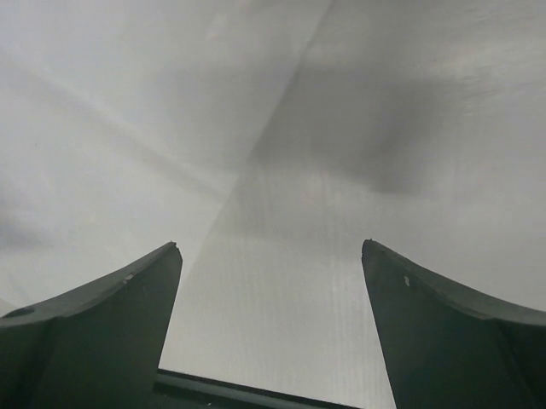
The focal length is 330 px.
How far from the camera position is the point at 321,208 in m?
0.194

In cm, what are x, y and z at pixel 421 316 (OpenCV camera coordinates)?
(4.1, 3.0, 9.1)

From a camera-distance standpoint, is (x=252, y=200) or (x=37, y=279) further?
(x=37, y=279)

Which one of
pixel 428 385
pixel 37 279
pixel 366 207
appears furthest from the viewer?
pixel 37 279

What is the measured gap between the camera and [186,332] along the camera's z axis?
280mm

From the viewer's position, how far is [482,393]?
6.7 centimetres

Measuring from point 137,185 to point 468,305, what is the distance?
203 millimetres

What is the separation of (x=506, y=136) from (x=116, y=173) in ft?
0.737

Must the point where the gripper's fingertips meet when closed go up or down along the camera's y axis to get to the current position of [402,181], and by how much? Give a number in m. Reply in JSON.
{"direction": "up", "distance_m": 0.032}

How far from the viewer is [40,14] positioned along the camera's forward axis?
0.613 feet

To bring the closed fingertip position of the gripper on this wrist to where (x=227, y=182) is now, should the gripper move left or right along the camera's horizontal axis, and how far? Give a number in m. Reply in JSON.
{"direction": "left", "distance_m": 0.027}

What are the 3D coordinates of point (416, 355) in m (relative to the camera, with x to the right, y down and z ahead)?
(0.041, 0.042, 0.094)

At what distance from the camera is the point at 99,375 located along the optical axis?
8.0cm

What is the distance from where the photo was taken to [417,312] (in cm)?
9.3

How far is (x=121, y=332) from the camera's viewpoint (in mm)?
92

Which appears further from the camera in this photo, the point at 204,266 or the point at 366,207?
the point at 204,266

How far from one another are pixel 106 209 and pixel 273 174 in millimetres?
132

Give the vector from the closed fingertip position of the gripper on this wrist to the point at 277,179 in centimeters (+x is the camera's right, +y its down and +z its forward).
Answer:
(0.4, -3.5, 4.3)

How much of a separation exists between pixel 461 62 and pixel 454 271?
111mm

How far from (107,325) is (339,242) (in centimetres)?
14.3

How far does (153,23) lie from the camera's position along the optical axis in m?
0.172

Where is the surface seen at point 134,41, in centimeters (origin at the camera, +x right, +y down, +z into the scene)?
(-7.6, -9.1, 17.9)

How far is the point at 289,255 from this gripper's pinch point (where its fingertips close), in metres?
0.067

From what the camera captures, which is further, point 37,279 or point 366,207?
point 37,279

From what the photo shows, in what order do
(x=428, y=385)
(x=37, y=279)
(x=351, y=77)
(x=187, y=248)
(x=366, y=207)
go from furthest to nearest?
1. (x=37, y=279)
2. (x=187, y=248)
3. (x=366, y=207)
4. (x=351, y=77)
5. (x=428, y=385)

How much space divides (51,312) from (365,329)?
19.8 cm

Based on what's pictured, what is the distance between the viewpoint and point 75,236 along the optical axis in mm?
263
